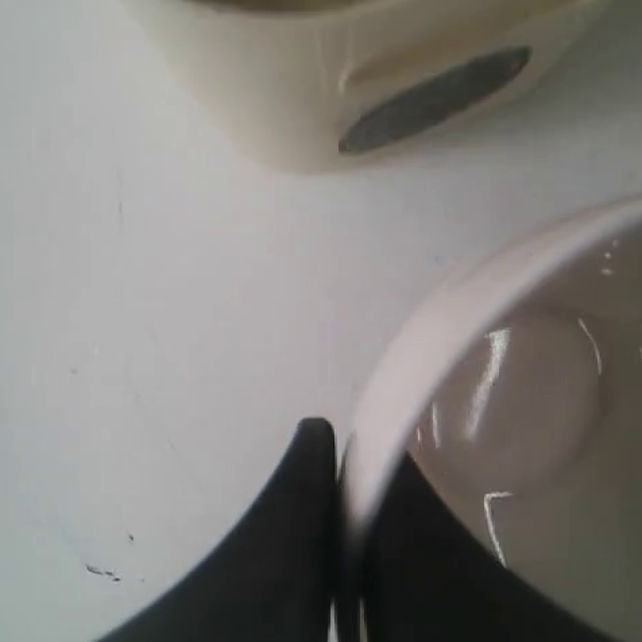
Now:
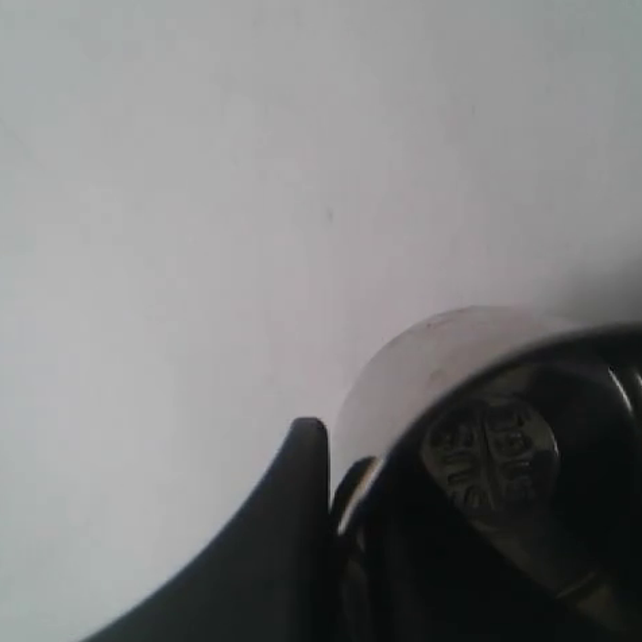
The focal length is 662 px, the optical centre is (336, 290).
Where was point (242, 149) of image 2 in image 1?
hidden
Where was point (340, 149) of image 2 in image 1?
hidden
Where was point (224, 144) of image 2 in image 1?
hidden
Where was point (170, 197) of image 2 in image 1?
hidden
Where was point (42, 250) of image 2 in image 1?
[192, 540]
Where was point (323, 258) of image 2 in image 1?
hidden
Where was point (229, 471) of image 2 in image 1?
out of view
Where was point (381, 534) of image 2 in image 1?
on the gripper
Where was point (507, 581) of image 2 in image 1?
on the gripper
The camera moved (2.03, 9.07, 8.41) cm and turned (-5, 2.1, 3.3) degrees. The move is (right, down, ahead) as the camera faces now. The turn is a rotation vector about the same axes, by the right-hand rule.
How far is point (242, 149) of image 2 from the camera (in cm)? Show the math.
Same point in image 1: hidden, so can't triangulate
Estimated depth: about 19.0 cm
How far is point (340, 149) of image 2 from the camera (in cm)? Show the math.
Same point in image 1: hidden, so can't triangulate
Estimated depth: about 19.2 cm
